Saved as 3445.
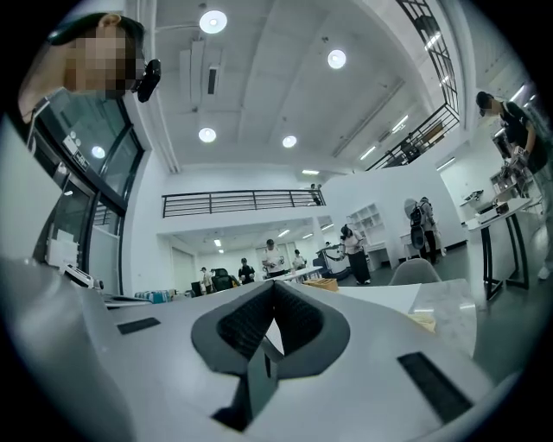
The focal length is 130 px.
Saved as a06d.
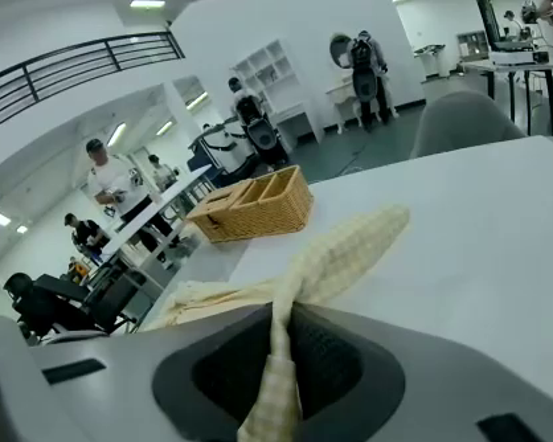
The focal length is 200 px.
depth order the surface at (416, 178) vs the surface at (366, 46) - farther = surface at (366, 46)
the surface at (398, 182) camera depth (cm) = 37
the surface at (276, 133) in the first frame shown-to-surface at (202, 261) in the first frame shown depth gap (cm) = 193
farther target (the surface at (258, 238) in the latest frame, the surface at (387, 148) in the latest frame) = surface at (387, 148) in the latest frame
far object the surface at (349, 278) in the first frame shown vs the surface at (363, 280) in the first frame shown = surface at (349, 278) in the first frame shown
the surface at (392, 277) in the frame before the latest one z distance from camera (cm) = 214
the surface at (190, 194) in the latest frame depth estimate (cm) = 380
